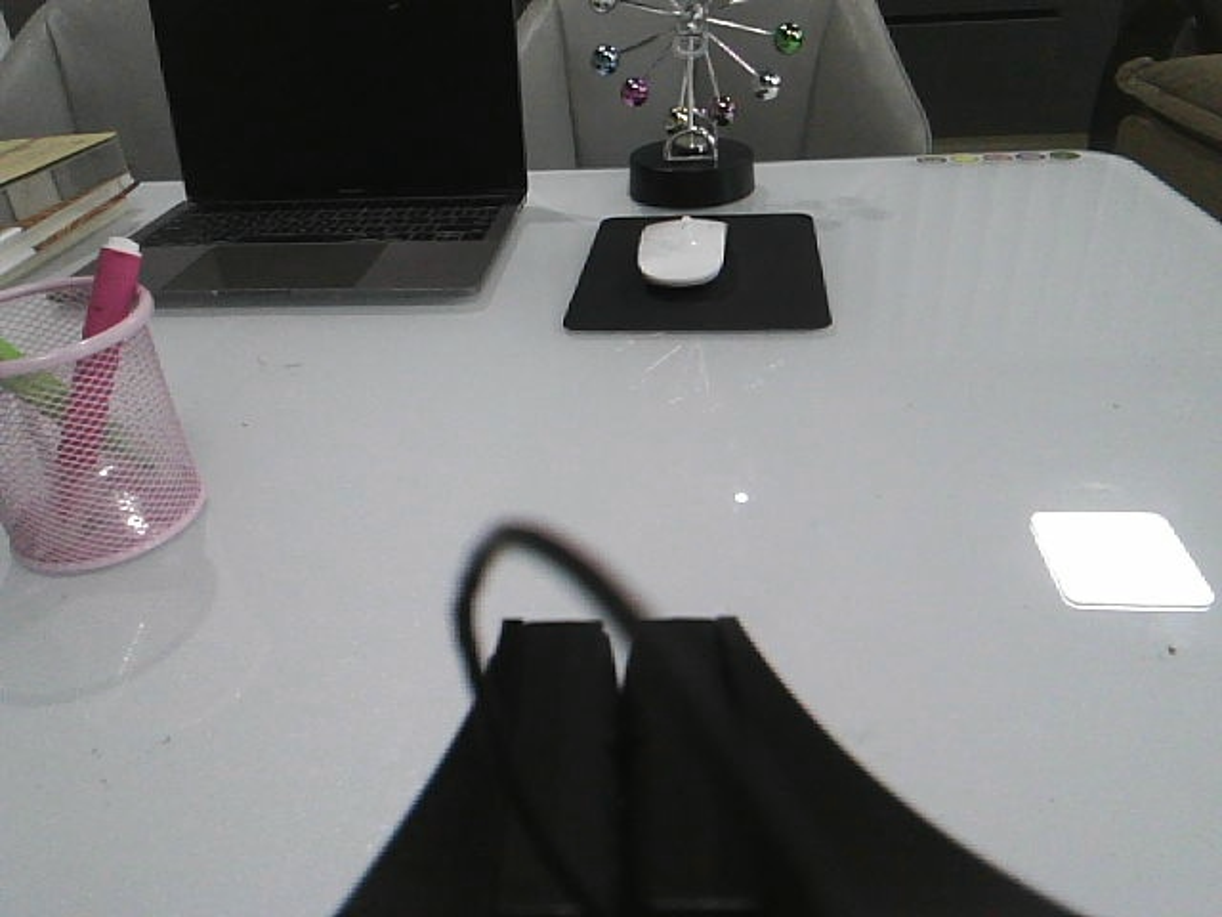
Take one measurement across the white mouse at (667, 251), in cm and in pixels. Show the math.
Real size: about 5.6 cm
Edges: (638, 251), (722, 251)
Apparent size = 722 - 638 = 84 px
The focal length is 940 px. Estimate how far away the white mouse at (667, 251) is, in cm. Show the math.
Depth = focal length * real size / apparent size = 940 * 5.6 / 84 = 62.7 cm
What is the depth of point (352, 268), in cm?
66.2
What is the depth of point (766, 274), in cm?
63.4
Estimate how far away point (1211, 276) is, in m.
0.59
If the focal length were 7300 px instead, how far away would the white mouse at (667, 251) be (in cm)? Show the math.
Depth = focal length * real size / apparent size = 7300 * 5.6 / 84 = 486.7 cm
